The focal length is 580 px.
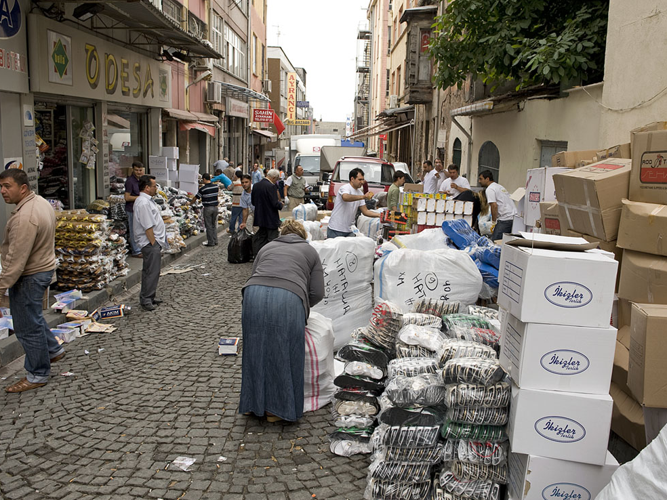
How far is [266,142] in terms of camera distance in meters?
46.0

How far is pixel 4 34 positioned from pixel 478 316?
23.5 ft

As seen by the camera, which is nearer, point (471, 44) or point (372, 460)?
point (372, 460)

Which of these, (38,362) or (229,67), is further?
(229,67)

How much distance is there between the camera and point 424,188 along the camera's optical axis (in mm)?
13922

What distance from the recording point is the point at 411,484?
11.4 ft

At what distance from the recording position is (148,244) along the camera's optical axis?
7.72 metres

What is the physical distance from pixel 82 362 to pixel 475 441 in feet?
13.9

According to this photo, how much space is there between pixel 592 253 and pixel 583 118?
5902 millimetres

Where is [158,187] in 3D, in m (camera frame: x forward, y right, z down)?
(13.04, -3.86, -1.39)

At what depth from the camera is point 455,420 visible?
3422 millimetres

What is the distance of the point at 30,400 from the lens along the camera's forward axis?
16.7 ft

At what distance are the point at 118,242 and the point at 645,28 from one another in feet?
24.8

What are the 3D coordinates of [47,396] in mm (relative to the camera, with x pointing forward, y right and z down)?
(5165, -2473, 1271)

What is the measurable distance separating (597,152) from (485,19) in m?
5.77

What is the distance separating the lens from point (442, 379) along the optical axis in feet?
11.7

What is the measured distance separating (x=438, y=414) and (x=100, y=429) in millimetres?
2667

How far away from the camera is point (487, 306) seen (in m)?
5.88

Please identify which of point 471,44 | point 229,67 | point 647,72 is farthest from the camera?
point 229,67

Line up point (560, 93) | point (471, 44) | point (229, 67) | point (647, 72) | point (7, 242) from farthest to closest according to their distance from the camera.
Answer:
point (229, 67) > point (471, 44) > point (560, 93) > point (647, 72) > point (7, 242)

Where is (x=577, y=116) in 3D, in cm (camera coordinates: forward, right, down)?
(866, 368, -201)

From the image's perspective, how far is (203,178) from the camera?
509 inches

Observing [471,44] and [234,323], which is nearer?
[234,323]
